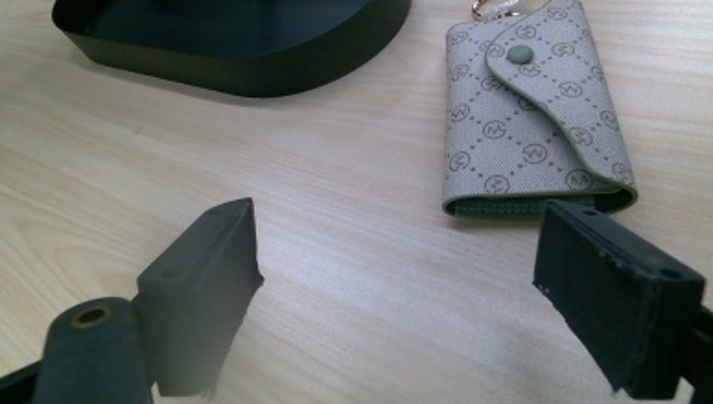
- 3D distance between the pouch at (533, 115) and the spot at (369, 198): 2.9 inches.
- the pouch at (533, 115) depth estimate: 6.0 inches.
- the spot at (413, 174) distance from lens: 7.0 inches.
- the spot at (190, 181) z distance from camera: 8.3 inches.
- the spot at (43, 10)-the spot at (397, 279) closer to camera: The spot at (397, 279).
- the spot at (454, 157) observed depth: 6.1 inches.
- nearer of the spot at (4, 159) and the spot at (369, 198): The spot at (369, 198).
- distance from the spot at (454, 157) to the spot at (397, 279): 2.1 inches.
